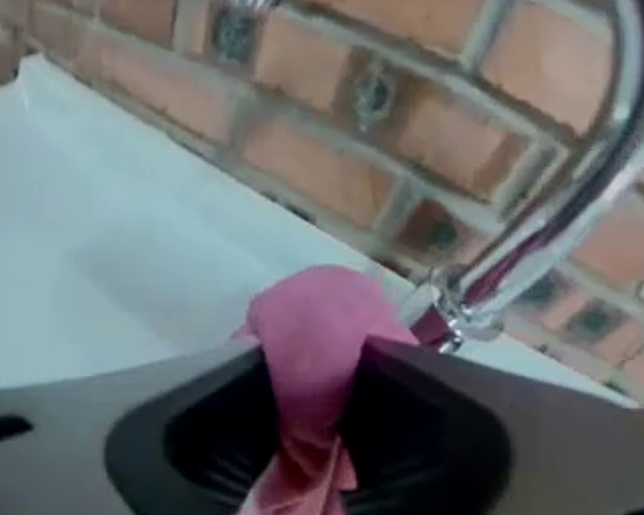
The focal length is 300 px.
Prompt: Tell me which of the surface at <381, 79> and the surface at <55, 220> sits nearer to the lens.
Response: surface at <381, 79>

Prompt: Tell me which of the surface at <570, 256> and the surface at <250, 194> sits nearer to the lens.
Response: surface at <570, 256>

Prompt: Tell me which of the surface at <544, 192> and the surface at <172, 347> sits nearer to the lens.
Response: surface at <544, 192>

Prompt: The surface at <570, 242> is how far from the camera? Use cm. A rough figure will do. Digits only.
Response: 9

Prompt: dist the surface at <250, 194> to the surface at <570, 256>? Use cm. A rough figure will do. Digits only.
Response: 24

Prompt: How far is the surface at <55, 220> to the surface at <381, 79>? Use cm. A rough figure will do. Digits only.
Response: 27

